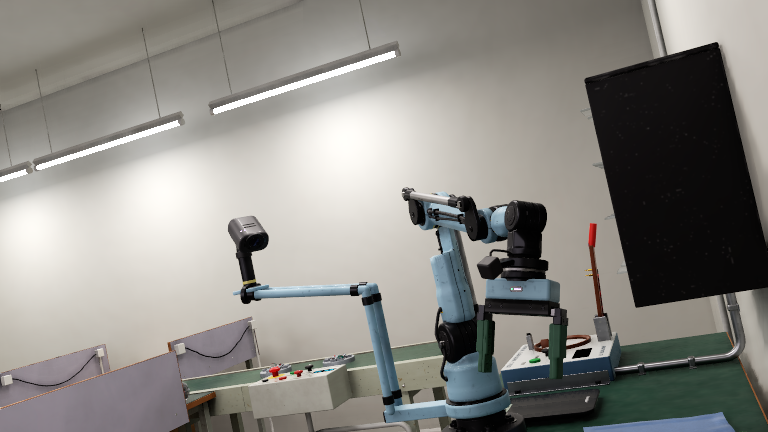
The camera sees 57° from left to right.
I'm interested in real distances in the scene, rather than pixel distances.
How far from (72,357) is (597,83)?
421.3 centimetres

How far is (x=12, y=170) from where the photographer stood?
4.510m

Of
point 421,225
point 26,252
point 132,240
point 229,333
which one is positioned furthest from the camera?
point 26,252

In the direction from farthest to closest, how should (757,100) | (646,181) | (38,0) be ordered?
(38,0), (646,181), (757,100)

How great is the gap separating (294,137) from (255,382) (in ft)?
6.257

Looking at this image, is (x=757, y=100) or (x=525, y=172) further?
(x=525, y=172)

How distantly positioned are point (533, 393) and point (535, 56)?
8.065 ft

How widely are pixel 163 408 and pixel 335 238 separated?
1888mm

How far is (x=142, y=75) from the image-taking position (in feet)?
15.314

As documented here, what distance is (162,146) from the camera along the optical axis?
182.26 inches

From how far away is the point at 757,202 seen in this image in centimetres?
84.5

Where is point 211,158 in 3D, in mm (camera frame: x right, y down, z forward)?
(-1097, -366, 4494)

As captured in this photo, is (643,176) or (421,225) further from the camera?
(421,225)

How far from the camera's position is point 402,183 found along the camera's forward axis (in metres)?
4.029

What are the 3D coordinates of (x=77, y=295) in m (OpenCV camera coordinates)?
(-2.142, 0.556, 4.940)

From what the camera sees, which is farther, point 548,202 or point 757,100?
point 548,202

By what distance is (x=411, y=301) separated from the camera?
403.5 cm

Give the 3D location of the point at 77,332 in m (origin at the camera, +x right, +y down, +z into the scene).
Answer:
(-2.147, 0.816, 4.952)

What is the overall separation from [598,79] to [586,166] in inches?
112.75

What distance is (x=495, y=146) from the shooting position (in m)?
3.826

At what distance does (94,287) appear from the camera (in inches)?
192.19

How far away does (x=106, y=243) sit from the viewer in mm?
4829

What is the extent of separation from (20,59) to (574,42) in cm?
319.4
